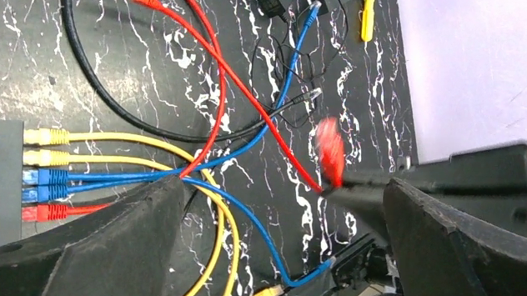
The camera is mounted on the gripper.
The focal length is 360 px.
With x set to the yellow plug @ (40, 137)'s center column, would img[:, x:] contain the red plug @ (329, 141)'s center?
yes
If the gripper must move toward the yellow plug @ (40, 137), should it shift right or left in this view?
left
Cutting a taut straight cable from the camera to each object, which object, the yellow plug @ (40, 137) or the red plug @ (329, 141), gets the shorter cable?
the red plug
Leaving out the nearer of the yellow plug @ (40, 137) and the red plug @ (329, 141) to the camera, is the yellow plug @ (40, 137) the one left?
yes
